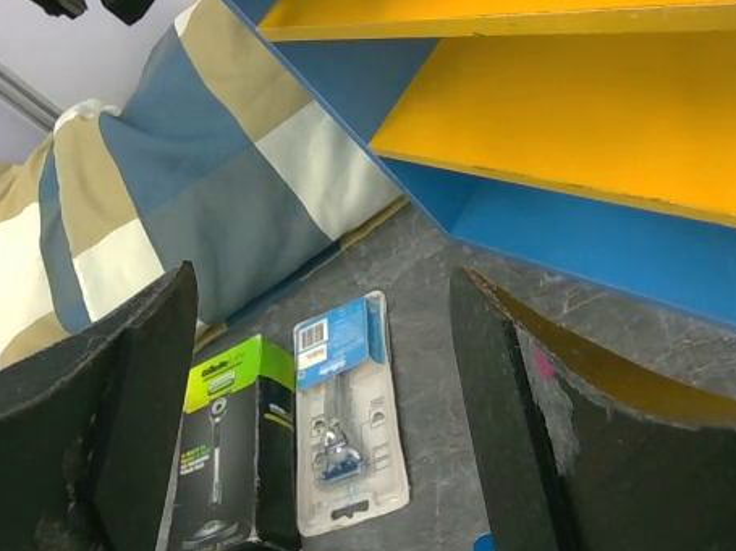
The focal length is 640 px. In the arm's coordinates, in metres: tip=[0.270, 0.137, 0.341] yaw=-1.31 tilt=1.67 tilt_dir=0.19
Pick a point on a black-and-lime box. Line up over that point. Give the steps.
Black-and-lime box: pixel (233, 521)
Going straight down, the gripper lands at: (606, 519)
Offset right in the image ≈ -0.296 m
Offset up in the image ≈ 0.090 m
Image right, in the arm's axes = (cos(yaw), sin(yaw)) = (cos(-1.31), sin(-1.31)) = (0.258, -0.966)
Image up, in the arm's axes = (-sin(yaw), cos(yaw)) = (0.966, 0.258)
Move = offset right * image right + offset up * image up = -0.296 * (0.258, -0.966) + 0.090 * (0.966, 0.258) = (0.011, 0.309) m
Goal = tip + move = (0.270, 0.137) + (0.011, 0.309) = (0.281, 0.446) m
Length of the move = sqrt(0.011^2 + 0.309^2) = 0.309 m
Lined up before the move (within 0.02 m)? 0.309 >= 0.02, so no
